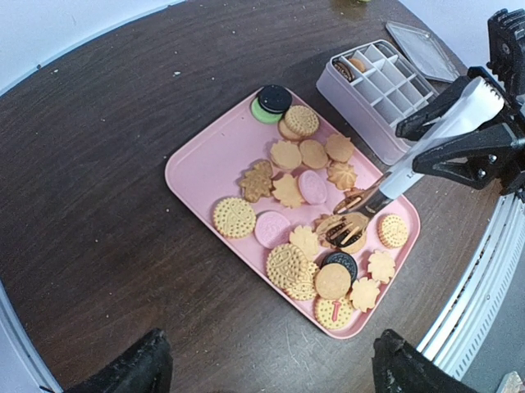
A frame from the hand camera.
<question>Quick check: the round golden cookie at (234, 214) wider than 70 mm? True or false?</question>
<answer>false</answer>
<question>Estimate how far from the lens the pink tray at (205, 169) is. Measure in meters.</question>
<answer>0.324 m</answer>
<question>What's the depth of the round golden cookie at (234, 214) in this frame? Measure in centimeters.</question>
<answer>30.5 cm</answer>
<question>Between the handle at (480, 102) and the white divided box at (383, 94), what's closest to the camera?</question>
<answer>the handle</answer>
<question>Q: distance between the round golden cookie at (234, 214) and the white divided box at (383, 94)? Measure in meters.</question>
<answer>0.281 m</answer>
